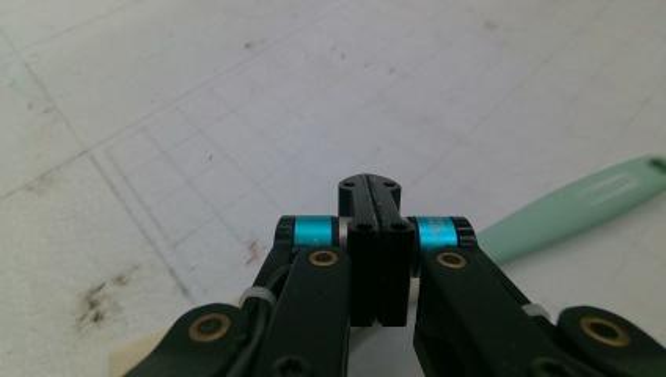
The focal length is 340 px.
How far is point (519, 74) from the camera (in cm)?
17.7
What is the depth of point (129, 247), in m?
0.131
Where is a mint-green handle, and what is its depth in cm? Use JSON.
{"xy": [602, 195], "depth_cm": 12.9}
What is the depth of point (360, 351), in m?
0.105
